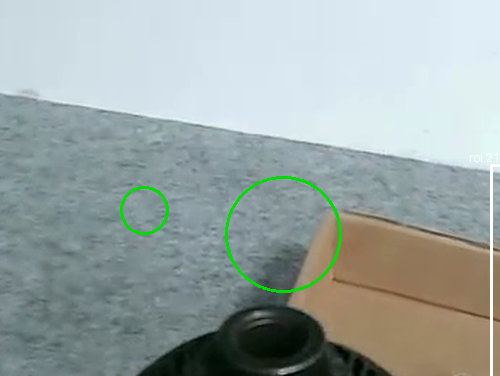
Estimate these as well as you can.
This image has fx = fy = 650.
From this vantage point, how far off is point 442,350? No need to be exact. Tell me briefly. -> The depth at point 442,350 is 30 cm.
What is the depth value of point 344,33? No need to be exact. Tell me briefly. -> In camera coordinates, point 344,33 has a depth of 43 cm.
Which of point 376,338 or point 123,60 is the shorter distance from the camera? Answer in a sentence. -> Checking point 376,338 against point 123,60, the one with less depth is point 376,338.
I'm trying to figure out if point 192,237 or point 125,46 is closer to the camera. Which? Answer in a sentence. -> Of point 192,237 and point 125,46, the lower depth value goes to point 192,237.
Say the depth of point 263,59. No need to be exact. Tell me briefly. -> From the lens, point 263,59 is about 44 cm away.
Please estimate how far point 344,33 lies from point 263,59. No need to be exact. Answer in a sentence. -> The segment joining point 344,33 and point 263,59 has a length of 6 cm.
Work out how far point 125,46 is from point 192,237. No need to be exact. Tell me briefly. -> Point 125,46 and point 192,237 are 16 cm apart.
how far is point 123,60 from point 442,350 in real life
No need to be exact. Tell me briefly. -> From point 442,350 to point 123,60 it is 28 cm.
